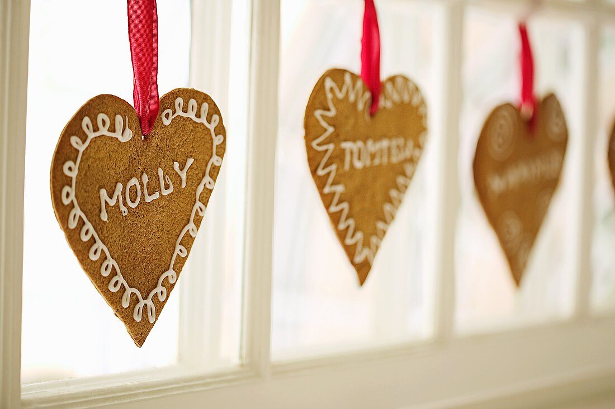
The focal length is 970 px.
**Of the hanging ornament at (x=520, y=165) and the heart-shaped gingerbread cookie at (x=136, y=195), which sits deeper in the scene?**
the hanging ornament

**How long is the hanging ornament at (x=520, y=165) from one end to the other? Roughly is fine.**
17cm

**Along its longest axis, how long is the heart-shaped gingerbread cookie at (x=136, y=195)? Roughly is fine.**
12cm

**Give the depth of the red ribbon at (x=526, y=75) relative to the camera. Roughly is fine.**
63cm

